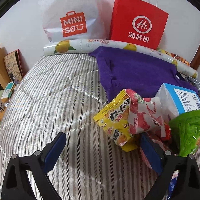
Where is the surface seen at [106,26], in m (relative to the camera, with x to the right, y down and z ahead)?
(0.023, -0.321, 0.314)

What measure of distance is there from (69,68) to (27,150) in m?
0.237

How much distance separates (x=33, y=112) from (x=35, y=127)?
0.035m

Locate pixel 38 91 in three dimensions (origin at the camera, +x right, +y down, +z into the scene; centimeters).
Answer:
(-14.9, -2.4, 19.4)

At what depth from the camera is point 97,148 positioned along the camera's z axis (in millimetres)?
129

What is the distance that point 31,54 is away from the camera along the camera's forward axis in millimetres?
433

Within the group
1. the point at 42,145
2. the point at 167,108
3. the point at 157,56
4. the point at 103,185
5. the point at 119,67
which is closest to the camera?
the point at 103,185

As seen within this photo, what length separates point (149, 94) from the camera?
0.616ft

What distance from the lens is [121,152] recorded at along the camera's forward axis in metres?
0.126

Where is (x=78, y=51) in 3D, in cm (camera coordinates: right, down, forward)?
(-7.8, -18.0, 31.0)

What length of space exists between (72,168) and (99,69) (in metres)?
0.185

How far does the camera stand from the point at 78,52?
1.045 ft

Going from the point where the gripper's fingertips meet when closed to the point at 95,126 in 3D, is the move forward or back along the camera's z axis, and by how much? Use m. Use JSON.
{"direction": "forward", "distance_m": 0.026}

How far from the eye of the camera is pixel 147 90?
0.591 feet

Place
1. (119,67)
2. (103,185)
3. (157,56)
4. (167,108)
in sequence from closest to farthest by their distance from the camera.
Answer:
(103,185)
(167,108)
(119,67)
(157,56)

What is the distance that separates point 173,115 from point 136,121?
9.1cm

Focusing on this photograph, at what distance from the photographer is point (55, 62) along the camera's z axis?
0.914ft

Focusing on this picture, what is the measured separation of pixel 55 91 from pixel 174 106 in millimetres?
244

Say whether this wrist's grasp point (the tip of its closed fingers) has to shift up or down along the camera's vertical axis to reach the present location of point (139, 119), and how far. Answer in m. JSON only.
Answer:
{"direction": "up", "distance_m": 0.021}

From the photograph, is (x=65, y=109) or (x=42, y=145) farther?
(x=65, y=109)

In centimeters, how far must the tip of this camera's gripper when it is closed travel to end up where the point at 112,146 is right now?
3.2

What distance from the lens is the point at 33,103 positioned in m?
0.171

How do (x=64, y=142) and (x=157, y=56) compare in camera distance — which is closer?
(x=64, y=142)

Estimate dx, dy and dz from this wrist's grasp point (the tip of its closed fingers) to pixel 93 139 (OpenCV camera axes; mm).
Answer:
(-14, 18, 11)

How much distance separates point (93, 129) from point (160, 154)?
110mm

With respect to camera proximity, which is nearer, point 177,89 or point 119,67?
point 177,89

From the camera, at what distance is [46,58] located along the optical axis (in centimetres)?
30.3
